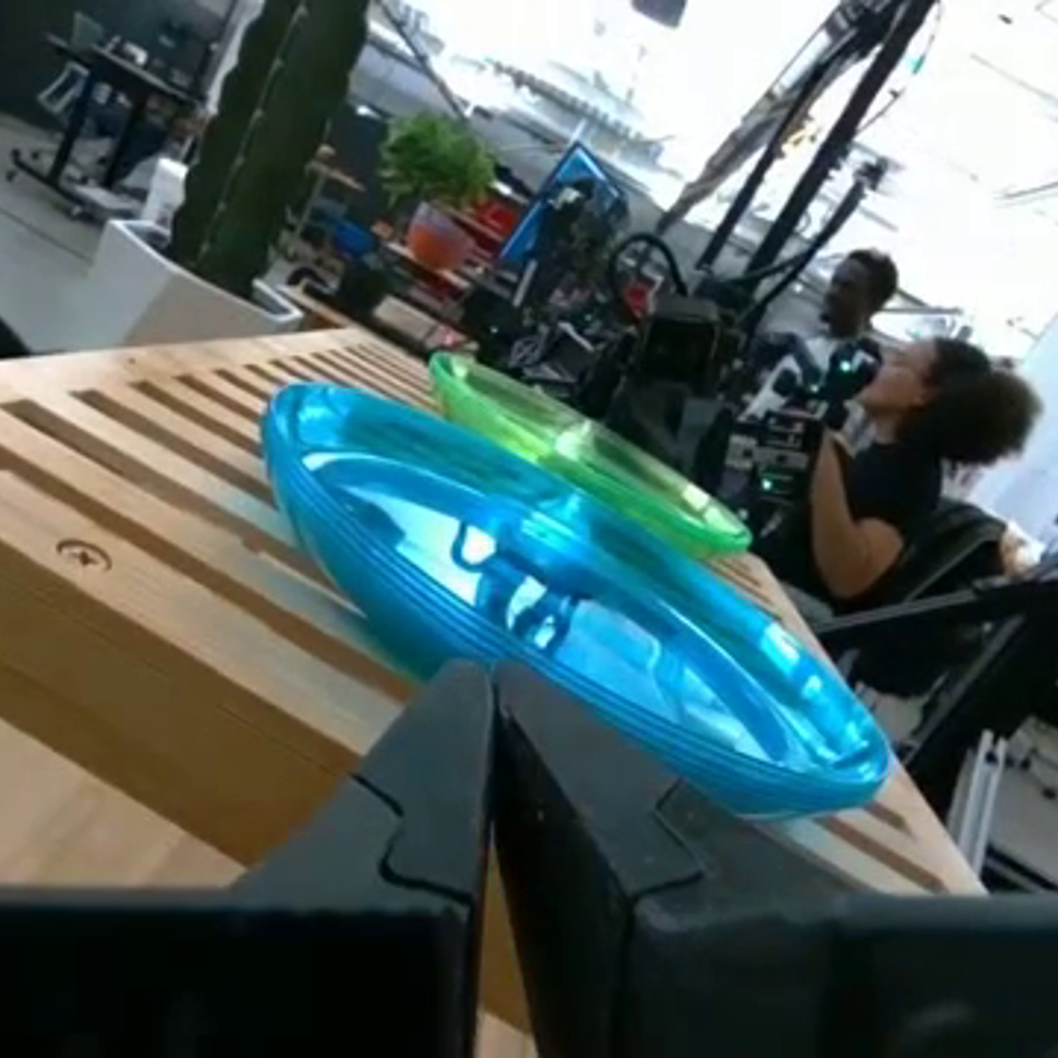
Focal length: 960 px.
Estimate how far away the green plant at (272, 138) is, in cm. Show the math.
True size ≈ 6.5 cm
Edge pixels: (219, 115), (314, 156)
Size in the image = √((314 - 219)² + (156 - 115)²) = 103 px
Distance from the camera = focal length · true size / size in the image = 960 · 6.5 / 103 = 60.6 cm
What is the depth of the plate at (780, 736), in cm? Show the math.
True size ≈ 14.5 cm
Edge pixels: (268, 466), (886, 775)
Size in the image = √((886 - 268)² + (775 - 466)²) = 691 px
Distance from the camera = focal length · true size / size in the image = 960 · 14.5 / 691 = 20.1 cm
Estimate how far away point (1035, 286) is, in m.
4.491
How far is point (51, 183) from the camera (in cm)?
567.6
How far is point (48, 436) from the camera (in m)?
0.191
